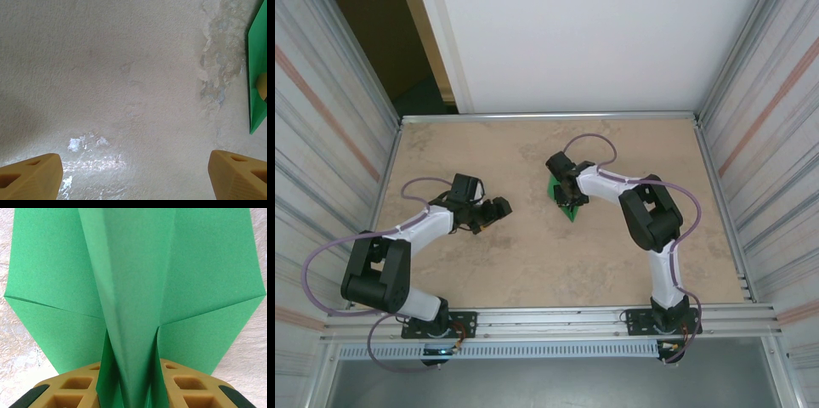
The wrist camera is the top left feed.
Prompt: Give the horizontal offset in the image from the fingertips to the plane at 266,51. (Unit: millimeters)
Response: right: 160 millimeters

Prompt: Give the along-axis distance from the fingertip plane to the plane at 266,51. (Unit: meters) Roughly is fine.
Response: approx. 0.15 meters

